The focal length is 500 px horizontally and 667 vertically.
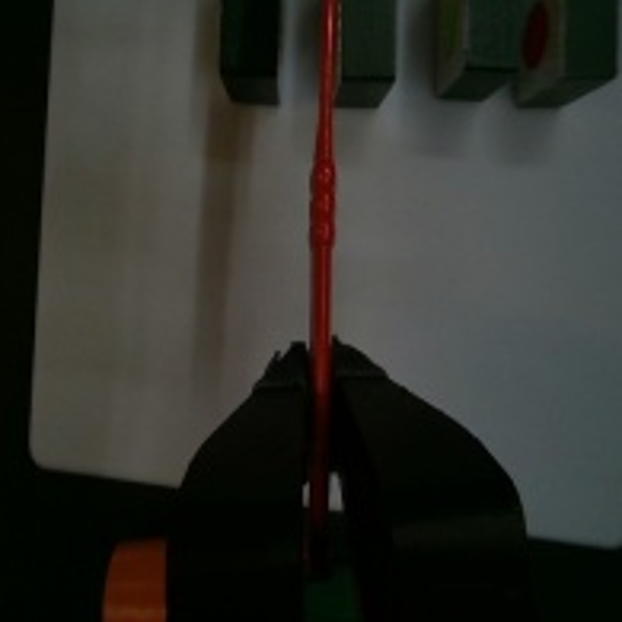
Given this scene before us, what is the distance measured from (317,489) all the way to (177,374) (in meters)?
0.14

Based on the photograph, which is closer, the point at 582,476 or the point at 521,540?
the point at 521,540

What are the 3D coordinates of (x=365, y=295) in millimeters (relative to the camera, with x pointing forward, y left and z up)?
(237, -25, 6)

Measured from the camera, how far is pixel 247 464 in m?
0.08

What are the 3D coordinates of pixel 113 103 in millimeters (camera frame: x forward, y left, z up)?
(228, 93, 73)

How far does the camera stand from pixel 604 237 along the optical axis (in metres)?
0.24

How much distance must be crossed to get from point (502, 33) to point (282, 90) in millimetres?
95

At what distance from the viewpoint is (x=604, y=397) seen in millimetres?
244

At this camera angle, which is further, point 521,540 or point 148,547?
point 148,547

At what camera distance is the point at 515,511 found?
0.07 metres

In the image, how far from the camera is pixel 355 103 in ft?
0.73

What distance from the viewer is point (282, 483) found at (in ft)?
0.25

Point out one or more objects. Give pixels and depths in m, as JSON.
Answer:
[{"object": "orange toy", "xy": [138, 591], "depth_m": 0.219}, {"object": "handle", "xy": [326, 199], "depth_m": 0.116}]

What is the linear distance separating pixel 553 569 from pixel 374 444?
0.21m

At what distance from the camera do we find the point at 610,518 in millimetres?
248

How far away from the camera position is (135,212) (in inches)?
9.12

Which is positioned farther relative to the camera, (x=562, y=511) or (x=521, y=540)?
(x=562, y=511)

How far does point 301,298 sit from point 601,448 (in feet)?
0.51
